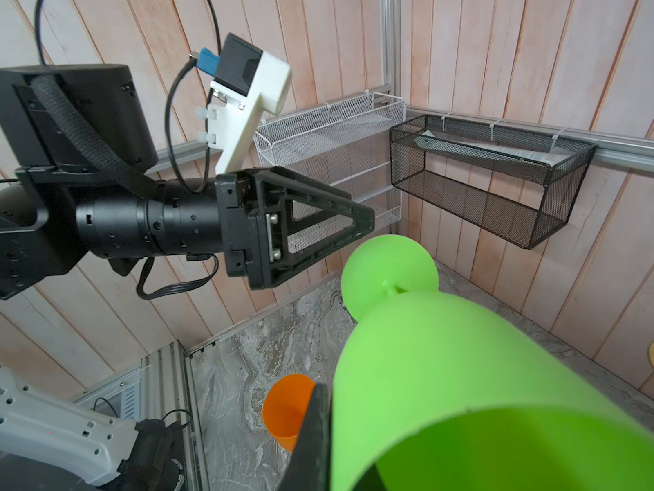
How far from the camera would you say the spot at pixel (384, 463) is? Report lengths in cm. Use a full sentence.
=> The picture puts the spot at pixel (384, 463) at a depth of 9.7 cm.
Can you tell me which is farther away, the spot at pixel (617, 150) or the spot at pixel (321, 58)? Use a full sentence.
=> As for the spot at pixel (617, 150) and the spot at pixel (321, 58), the farther away is the spot at pixel (321, 58).
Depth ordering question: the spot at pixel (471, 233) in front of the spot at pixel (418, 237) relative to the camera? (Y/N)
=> Y
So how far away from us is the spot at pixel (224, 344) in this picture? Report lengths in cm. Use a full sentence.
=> From the lens, the spot at pixel (224, 344) is about 70.6 cm away.
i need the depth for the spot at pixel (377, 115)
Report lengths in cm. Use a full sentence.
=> In camera coordinates, the spot at pixel (377, 115) has a depth of 61.6 cm.
